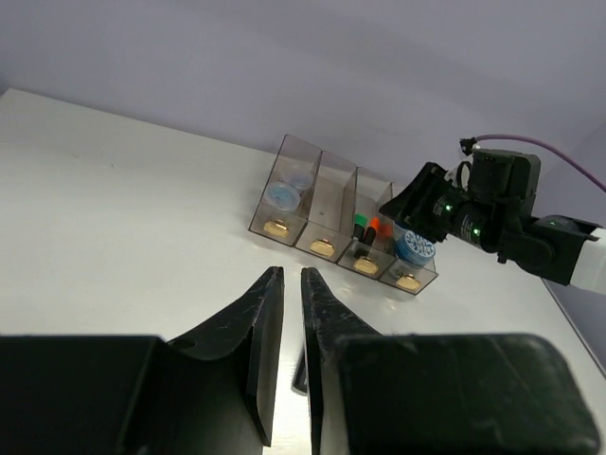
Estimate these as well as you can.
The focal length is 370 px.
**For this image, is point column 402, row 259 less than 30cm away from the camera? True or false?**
false

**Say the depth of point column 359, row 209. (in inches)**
About 29.5in from the camera.

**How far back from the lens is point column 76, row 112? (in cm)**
The camera is 62.1cm from point column 76, row 112.

